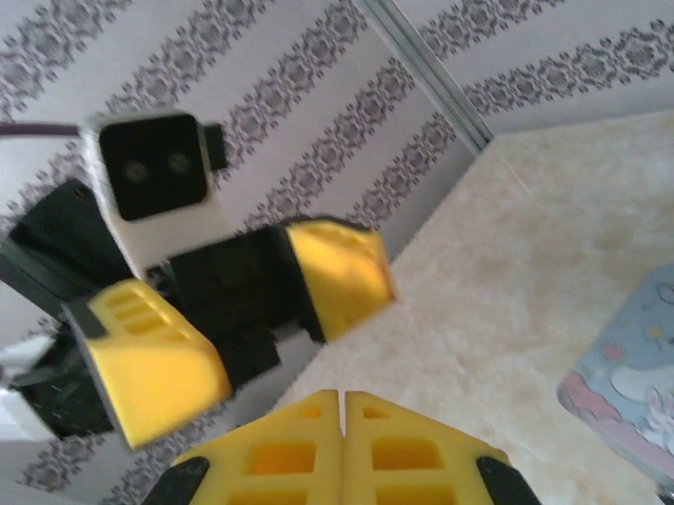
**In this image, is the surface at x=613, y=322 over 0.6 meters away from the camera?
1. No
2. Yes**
1.

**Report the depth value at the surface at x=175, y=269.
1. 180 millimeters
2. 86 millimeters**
1.

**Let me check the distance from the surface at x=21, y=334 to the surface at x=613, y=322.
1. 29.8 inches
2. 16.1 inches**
1.

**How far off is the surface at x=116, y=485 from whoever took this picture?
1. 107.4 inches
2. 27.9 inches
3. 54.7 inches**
2.

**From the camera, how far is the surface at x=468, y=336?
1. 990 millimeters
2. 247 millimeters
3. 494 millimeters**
3.

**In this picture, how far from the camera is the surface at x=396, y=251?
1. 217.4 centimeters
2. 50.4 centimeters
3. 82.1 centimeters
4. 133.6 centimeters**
3.

